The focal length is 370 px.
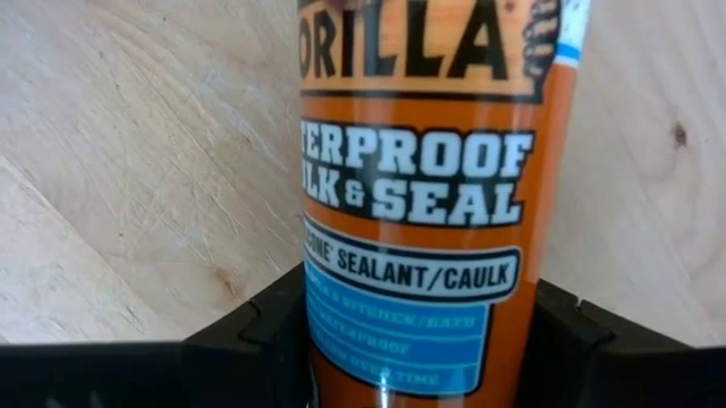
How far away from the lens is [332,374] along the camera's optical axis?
6.7 cm

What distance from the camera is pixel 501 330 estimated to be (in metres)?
0.061

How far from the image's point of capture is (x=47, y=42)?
0.260 feet

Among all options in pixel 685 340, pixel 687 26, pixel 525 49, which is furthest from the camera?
pixel 685 340

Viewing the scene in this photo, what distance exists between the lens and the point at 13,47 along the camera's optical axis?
7.9 cm

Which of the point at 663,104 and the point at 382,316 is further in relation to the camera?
the point at 663,104

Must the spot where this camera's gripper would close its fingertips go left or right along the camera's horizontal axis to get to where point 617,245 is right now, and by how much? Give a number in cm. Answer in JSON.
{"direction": "right", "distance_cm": 5.4}

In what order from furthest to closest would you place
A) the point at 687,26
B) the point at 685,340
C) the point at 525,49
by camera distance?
the point at 685,340
the point at 687,26
the point at 525,49

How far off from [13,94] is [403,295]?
0.323 ft

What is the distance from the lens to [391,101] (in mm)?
50

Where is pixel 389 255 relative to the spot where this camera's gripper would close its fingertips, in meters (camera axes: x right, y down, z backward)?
(-0.007, -0.011, 0.054)

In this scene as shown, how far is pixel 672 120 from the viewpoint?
0.271ft

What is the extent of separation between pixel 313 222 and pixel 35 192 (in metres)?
0.079

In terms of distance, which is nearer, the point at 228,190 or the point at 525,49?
the point at 525,49

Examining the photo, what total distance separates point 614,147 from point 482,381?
0.062 meters

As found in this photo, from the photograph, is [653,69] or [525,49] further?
[653,69]

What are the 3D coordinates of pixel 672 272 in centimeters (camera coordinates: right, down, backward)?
(8.1, 1.8, -9.6)

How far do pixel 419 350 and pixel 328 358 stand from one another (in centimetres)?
1.8

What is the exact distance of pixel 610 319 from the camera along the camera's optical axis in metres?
0.066

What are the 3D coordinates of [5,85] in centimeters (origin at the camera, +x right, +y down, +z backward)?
(-8.1, -2.7, -8.2)

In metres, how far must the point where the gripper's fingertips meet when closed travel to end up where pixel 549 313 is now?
0.047

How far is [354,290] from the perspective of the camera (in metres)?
0.059

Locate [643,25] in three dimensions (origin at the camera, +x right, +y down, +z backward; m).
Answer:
(0.058, -0.038, -0.076)

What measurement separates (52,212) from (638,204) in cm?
14.7

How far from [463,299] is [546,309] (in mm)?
25

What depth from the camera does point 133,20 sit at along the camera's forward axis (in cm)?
7.8
